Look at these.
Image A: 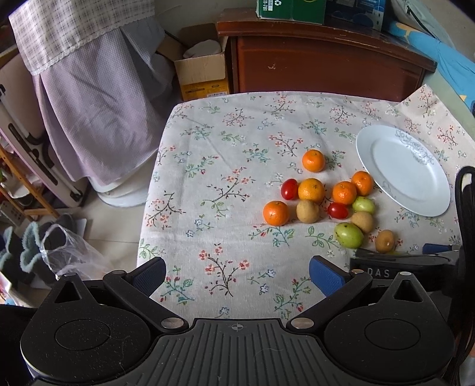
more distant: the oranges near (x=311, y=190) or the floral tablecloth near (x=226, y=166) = the floral tablecloth
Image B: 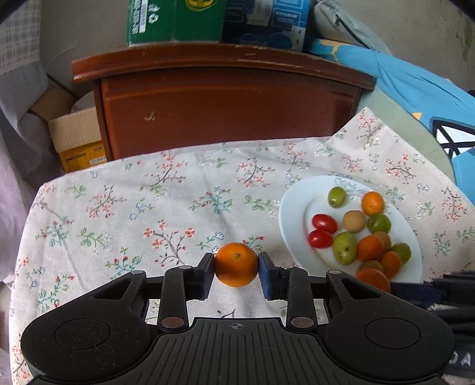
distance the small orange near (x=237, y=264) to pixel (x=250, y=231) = 0.099 m
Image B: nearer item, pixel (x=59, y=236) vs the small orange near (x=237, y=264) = the small orange near (x=237, y=264)
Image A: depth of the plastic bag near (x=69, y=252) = 0.432 m
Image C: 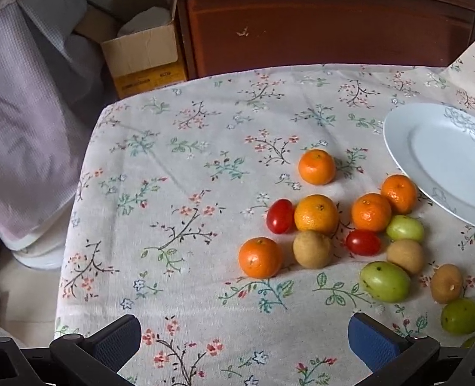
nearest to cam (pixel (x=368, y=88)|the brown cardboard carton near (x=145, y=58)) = pixel (x=368, y=88)
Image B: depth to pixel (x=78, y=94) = 0.473 m
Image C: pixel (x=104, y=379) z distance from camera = 0.066 m
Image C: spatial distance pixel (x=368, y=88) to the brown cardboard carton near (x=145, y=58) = 0.353 m
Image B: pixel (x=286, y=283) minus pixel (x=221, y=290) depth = -0.080 m
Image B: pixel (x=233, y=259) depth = 0.141 m
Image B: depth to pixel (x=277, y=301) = 0.181 m
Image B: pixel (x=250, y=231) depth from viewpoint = 0.237 m
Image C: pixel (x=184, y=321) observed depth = 0.201 m
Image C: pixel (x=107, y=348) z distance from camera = 0.101 m
